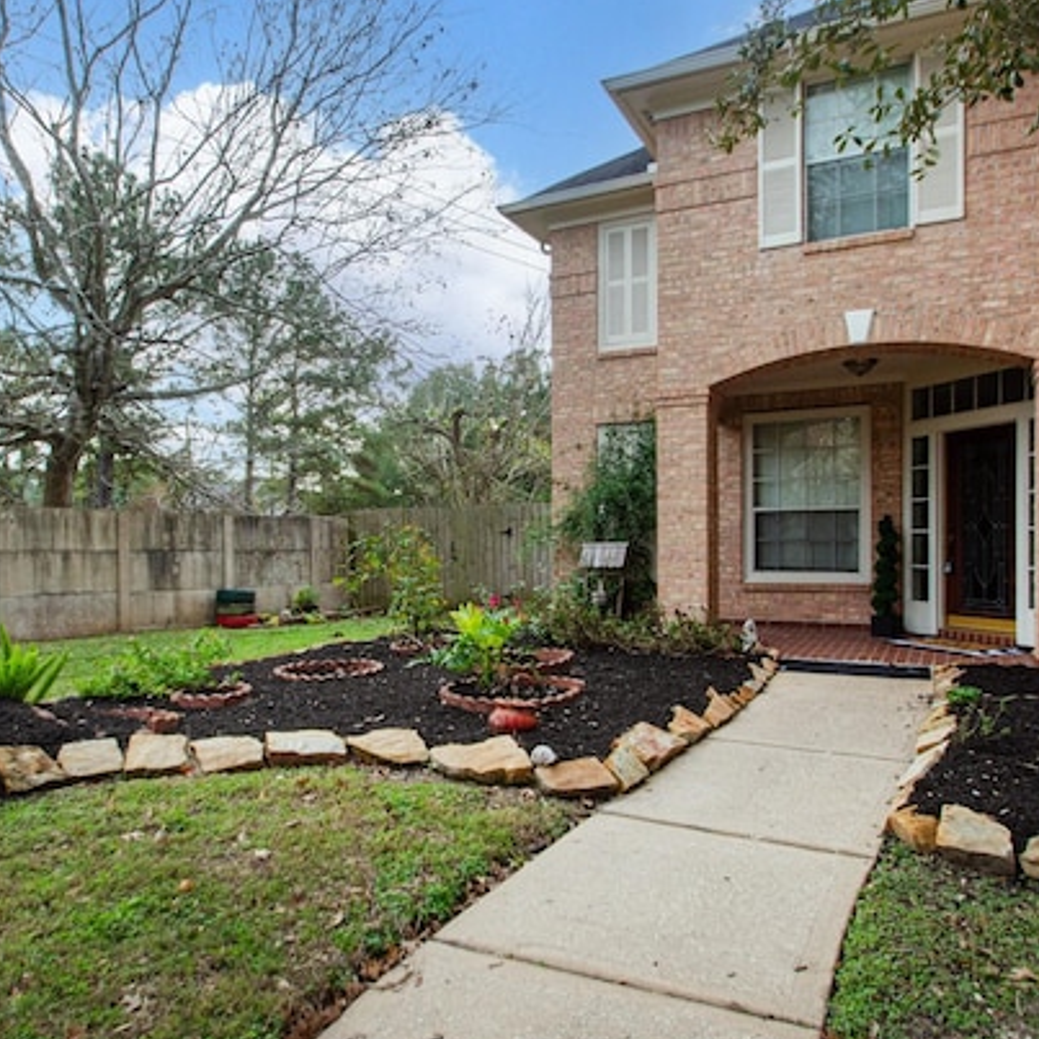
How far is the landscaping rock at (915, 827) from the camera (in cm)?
338.7
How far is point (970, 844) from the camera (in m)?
3.170
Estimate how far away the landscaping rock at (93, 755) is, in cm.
422.3
